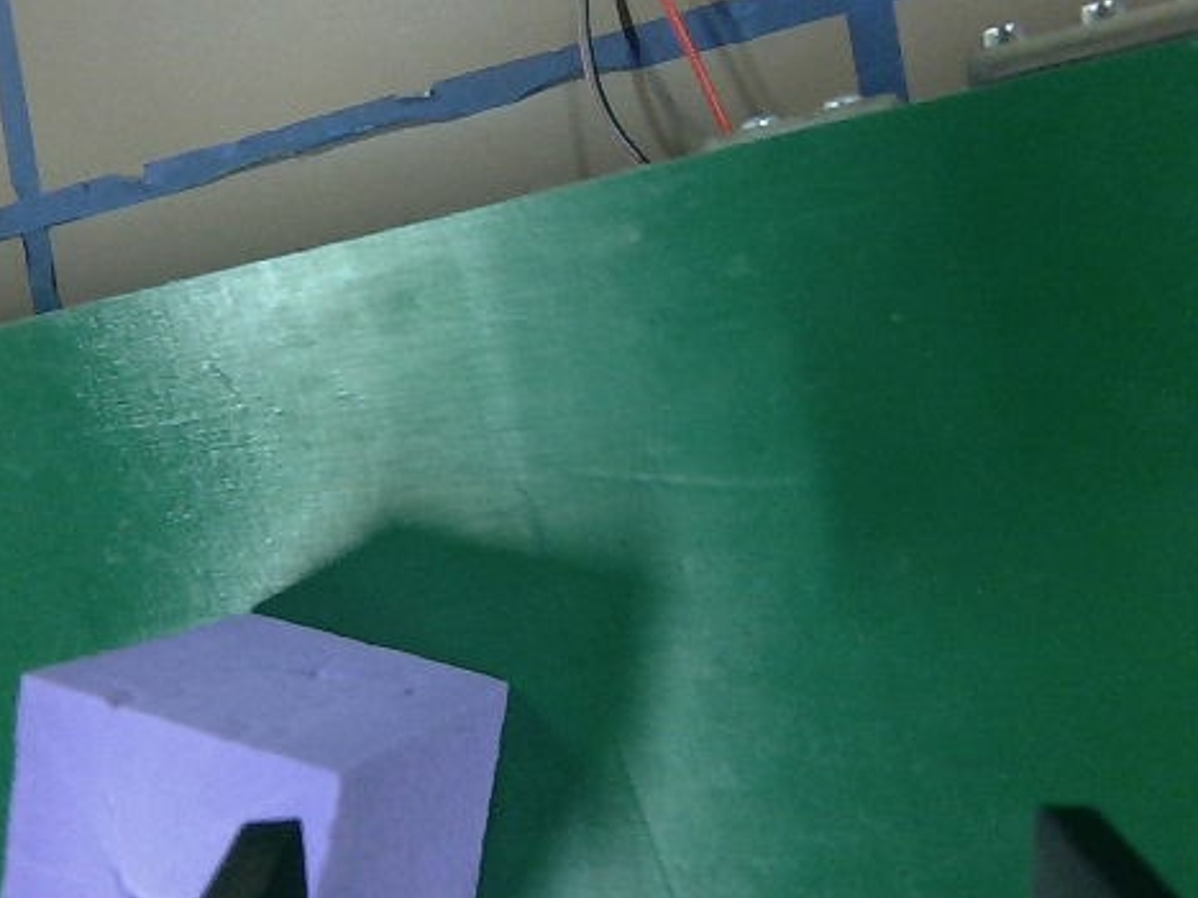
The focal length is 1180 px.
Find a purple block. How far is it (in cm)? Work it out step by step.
Position in the image: (162, 743)
Endpoints: (10, 806), (476, 856)
Span in the image = √((476 - 10)² + (856 - 806)²) = 469 px
Real span ≈ 8.0 cm
Depth = focal length · real span / span in the image = 1180 · 8.0 / 469 = 20.1 cm
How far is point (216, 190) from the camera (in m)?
0.318
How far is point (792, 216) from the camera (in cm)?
19.7
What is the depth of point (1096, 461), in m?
0.184
